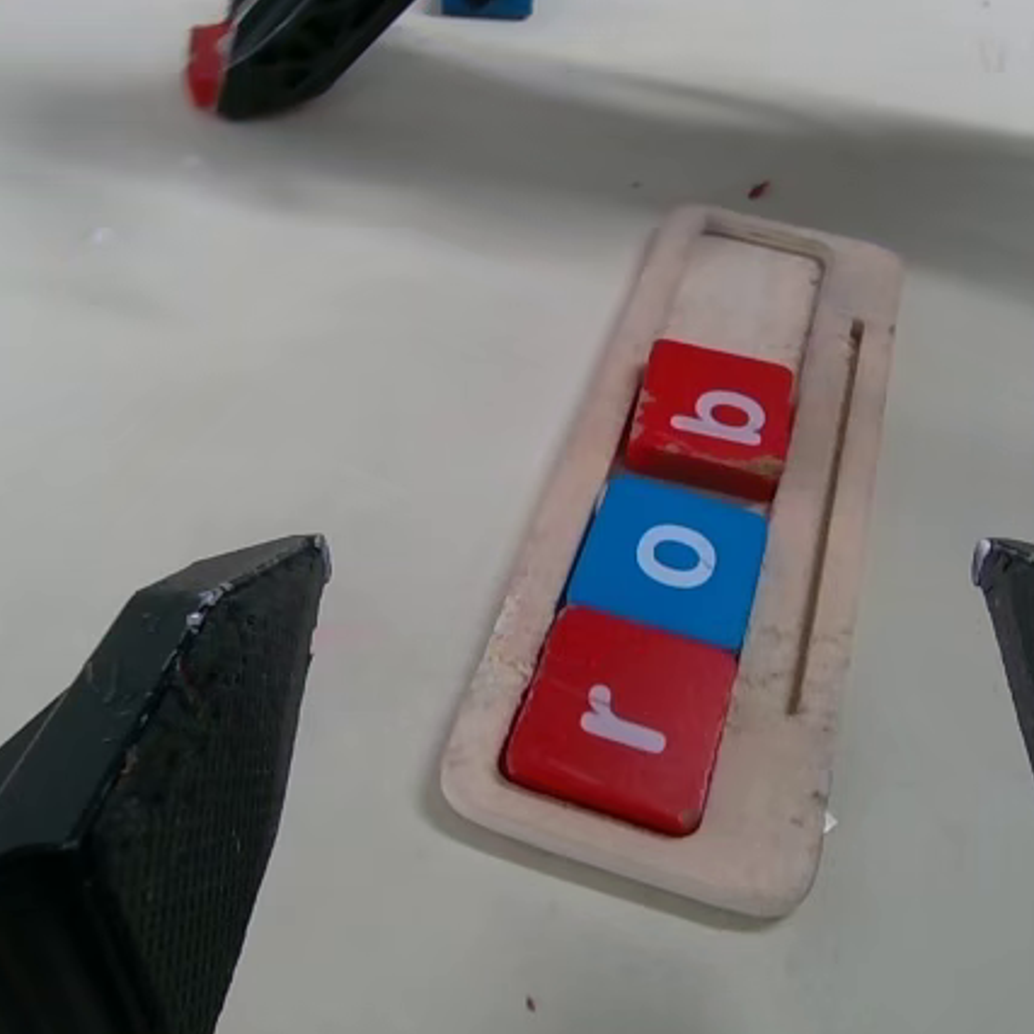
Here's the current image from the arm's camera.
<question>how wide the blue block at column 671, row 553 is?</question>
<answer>approximately 1.1 inches</answer>
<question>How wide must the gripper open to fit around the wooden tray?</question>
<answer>approximately 2.3 inches</answer>
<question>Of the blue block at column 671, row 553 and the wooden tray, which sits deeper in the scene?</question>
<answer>the wooden tray</answer>
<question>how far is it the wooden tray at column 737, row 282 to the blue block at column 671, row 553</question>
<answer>approximately 3.4 inches</answer>
